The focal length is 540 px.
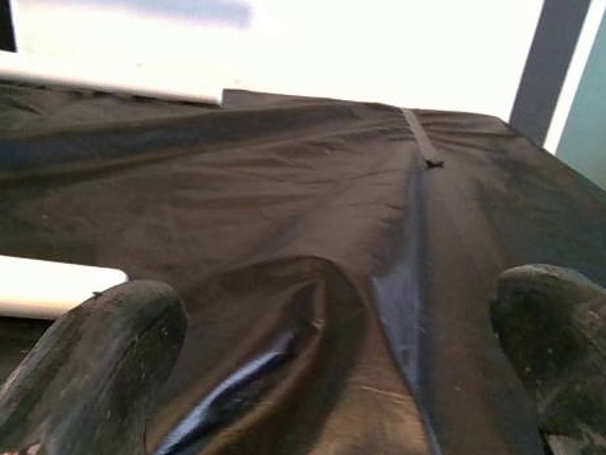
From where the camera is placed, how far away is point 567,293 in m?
0.08

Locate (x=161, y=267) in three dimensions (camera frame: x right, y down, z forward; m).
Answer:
(-0.069, 0.019, 0.257)

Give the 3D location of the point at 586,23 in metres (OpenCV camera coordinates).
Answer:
(0.411, -0.295, 0.787)

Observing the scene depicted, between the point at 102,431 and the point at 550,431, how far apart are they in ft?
0.22

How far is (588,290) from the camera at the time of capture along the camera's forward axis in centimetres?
7.9

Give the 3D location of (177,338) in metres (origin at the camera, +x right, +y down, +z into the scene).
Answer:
(-0.022, 0.020, 0.094)

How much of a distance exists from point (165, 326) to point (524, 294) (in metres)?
0.06

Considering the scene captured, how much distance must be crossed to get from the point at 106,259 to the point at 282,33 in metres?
0.62

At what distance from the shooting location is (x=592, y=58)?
81.4 cm

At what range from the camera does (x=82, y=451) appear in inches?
2.42

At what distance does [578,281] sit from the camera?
8.2cm

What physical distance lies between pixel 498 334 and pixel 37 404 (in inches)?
3.13

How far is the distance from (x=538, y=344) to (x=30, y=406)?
7.3 cm

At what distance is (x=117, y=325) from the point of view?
7.4cm

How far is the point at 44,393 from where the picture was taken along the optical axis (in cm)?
6.1

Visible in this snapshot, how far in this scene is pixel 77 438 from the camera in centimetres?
6.0

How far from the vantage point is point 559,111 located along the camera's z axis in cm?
83.1
